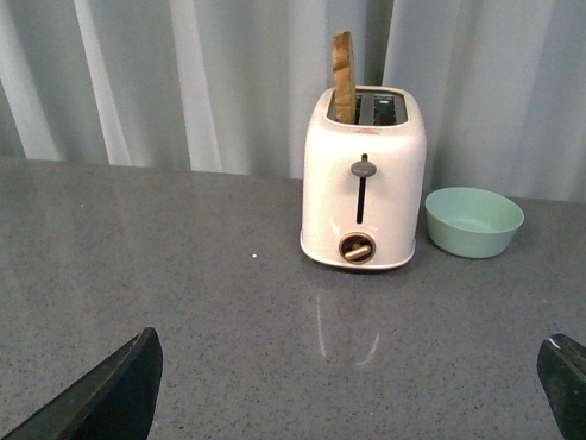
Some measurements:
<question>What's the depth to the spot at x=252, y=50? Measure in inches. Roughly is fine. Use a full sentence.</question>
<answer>From the viewpoint of this photo, the spot at x=252, y=50 is 28 in away.</answer>
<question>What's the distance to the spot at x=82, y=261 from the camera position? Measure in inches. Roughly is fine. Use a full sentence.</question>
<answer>The spot at x=82, y=261 is at a depth of 23 in.</answer>
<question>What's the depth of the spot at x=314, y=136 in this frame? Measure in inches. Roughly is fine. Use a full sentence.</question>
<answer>The spot at x=314, y=136 has a depth from the camera of 19 in.</answer>
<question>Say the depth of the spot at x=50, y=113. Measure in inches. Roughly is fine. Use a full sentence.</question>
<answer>The distance between the lens and the spot at x=50, y=113 is 32 in.</answer>
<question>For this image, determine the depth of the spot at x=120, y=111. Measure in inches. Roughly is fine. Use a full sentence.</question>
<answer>The depth of the spot at x=120, y=111 is 30 in.</answer>
